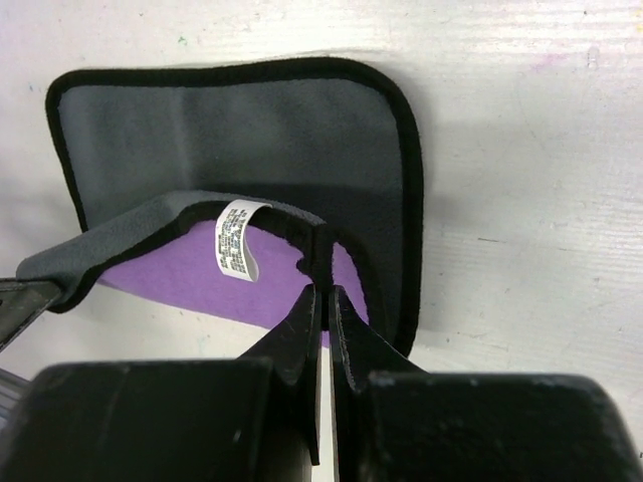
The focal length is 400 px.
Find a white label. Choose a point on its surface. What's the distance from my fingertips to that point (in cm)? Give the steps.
Where the fingertips would meet: pixel (325, 294), depth ≈ 14.9 cm
White label: pixel (235, 260), depth ≈ 16.2 cm
Ahead = object depth − fingertip depth = 16.2 − 14.9 = 1.3 cm
Right of the fingertips ≈ -3.7 cm
Down from the fingertips ≈ -1.2 cm
Total distance = √(ahead² + right² + down²) = √(1.3² + (-3.7)² + (-1.2)²) = 4.1 cm
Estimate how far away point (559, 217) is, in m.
0.18
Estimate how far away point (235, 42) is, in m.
0.22
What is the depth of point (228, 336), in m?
0.31
